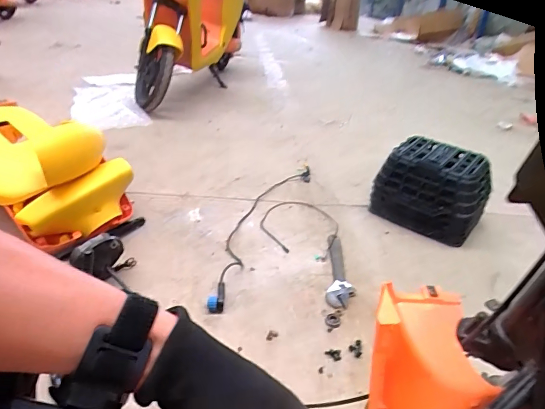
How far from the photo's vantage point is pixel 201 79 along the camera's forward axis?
8.666ft

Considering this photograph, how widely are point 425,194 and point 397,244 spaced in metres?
0.171

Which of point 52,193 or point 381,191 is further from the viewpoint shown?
point 381,191

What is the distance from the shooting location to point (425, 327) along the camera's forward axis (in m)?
0.418

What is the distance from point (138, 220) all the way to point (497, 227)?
113.2cm

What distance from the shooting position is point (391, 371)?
40.8cm

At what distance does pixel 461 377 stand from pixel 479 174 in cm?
92.5

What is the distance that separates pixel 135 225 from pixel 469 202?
0.957 metres

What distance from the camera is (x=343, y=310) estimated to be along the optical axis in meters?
0.932

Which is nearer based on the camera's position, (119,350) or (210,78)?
(119,350)

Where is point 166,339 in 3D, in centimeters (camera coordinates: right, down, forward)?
(-6.5, 8.3, 24.6)

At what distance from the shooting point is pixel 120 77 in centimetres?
236.4

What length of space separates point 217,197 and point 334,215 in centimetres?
39.3

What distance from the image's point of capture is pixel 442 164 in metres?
1.209

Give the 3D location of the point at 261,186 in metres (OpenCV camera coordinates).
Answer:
(-0.038, -0.065, 1.441)

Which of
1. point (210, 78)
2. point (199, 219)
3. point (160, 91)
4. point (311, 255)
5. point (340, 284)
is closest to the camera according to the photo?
point (340, 284)

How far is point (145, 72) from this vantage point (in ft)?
6.857

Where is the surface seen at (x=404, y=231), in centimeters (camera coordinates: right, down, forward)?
(40.4, 8.4, 123.2)

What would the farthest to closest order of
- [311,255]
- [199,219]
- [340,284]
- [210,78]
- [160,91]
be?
[210,78], [160,91], [199,219], [311,255], [340,284]

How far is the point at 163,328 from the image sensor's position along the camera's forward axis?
24.8 centimetres

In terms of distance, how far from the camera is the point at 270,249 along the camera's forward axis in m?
1.117

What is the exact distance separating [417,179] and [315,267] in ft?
1.394

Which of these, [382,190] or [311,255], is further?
[382,190]
